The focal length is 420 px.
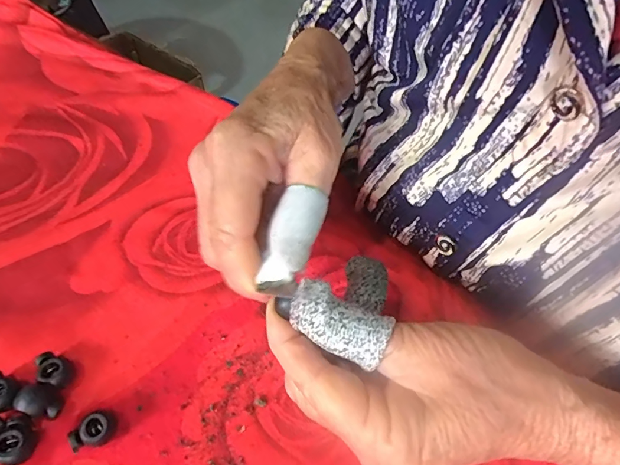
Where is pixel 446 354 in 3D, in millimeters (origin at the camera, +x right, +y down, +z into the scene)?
(51, 46, 157)

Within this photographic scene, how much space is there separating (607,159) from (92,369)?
9.71 inches

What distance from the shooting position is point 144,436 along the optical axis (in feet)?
0.647

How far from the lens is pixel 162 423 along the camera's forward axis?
201 millimetres

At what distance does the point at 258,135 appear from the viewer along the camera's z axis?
0.591 feet

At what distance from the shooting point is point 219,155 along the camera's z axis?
175mm

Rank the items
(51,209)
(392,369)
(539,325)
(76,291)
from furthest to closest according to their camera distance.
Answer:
(51,209) > (76,291) > (539,325) > (392,369)

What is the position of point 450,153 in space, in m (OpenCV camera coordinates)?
(0.070, -0.040, 0.208)

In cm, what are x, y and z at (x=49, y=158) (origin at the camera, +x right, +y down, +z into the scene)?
(-17.9, -5.1, 28.6)

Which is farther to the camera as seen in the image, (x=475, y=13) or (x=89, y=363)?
(x=89, y=363)

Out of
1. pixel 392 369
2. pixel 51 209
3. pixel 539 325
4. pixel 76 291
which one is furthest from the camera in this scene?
pixel 51 209

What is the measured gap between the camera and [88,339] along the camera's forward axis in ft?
0.710

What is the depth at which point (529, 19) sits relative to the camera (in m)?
0.155

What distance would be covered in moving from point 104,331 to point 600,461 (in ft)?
0.746

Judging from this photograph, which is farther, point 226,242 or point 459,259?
point 459,259

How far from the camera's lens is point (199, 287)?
23.8 cm

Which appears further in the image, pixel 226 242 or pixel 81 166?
pixel 81 166

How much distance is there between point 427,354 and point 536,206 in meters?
0.082

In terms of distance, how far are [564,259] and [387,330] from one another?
8.9 cm

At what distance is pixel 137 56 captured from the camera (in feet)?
2.810

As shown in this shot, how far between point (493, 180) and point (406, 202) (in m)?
0.053

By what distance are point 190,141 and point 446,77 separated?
19.2cm

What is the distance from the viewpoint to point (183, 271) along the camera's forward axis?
244 millimetres
